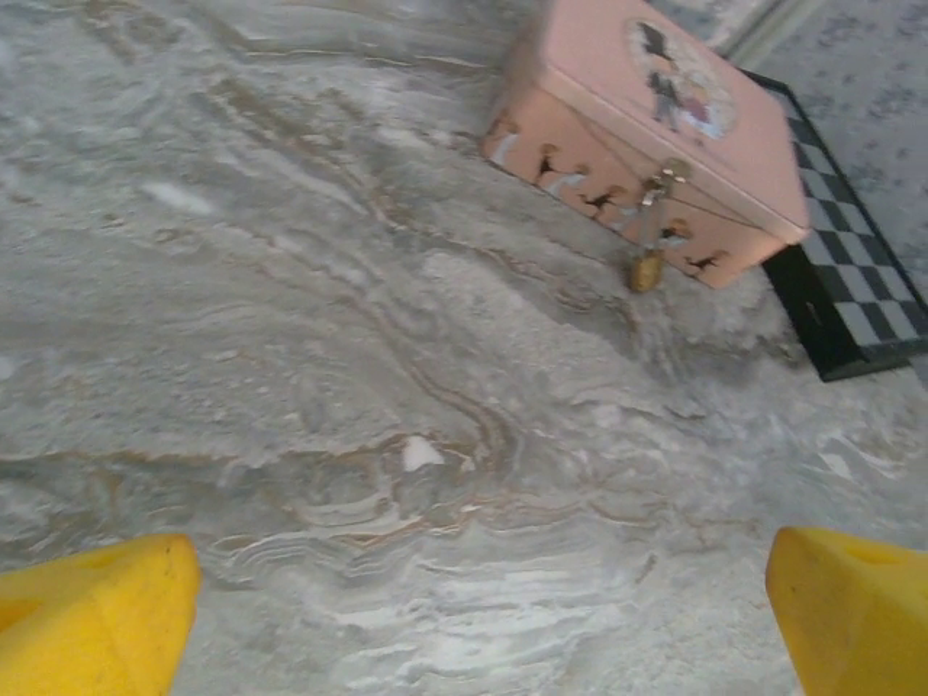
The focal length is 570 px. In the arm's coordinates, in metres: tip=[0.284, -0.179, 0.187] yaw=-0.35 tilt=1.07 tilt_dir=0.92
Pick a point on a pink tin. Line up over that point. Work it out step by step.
Pink tin: at (609, 87)
Spot straight below the gripper: (277, 637)
Error right in the image ≈ 0.140 m
Error up in the image ≈ 0.323 m
Image right, in the arm's axes = (cos(yaw), sin(yaw)) = (cos(-0.35), sin(-0.35)) = (0.939, -0.343)
Image up, in the arm's axes = (-sin(yaw), cos(yaw)) = (0.343, 0.939)
Move = error right × image right + error up × image up = 0.140 × (0.939, -0.343) + 0.323 × (0.343, 0.939) = (0.242, 0.255) m
Target = tip + move = (0.284, -0.179) + (0.242, 0.255) = (0.526, 0.076) m
Length of the move = √(0.242² + 0.255²) = 0.352 m
Lined up before moving (within 0.02 m)? 0.352 ≥ 0.02, so no
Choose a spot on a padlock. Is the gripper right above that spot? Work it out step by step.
Padlock: at (645, 271)
Spot straight below the gripper: (277, 637)
Error right in the image ≈ 0.216 m
Error up in the image ≈ 0.247 m
Image right, in the arm's axes = (cos(yaw), sin(yaw)) = (cos(-0.35), sin(-0.35)) = (0.939, -0.343)
Image up, in the arm's axes = (-sin(yaw), cos(yaw)) = (0.343, 0.939)
Move = error right × image right + error up × image up = 0.216 × (0.939, -0.343) + 0.247 × (0.343, 0.939) = (0.288, 0.158) m
Target = tip + move = (0.284, -0.179) + (0.288, 0.158) = (0.572, -0.021) m
Length of the move = √(0.288² + 0.158²) = 0.328 m
Lined up (within 0.02 m)? 0.328 ≥ 0.02, so no
